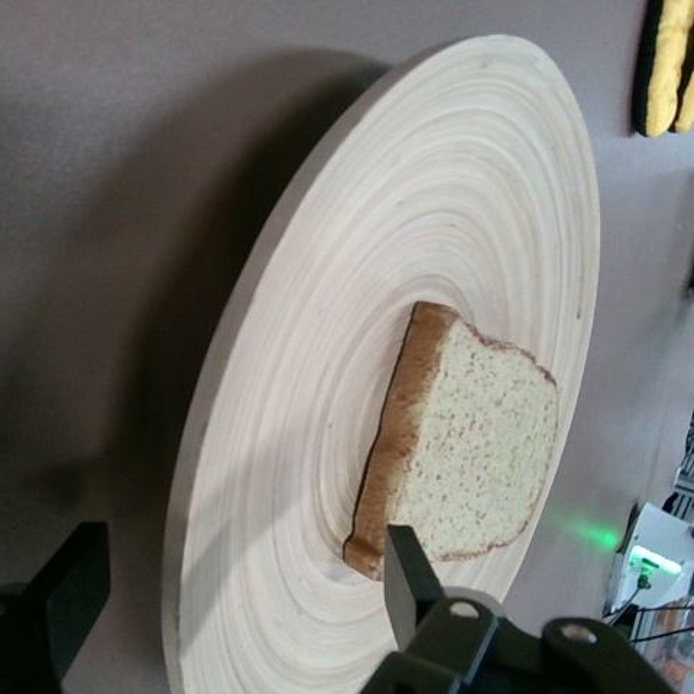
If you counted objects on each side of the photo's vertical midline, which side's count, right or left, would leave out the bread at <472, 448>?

left

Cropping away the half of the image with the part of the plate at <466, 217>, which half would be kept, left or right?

left

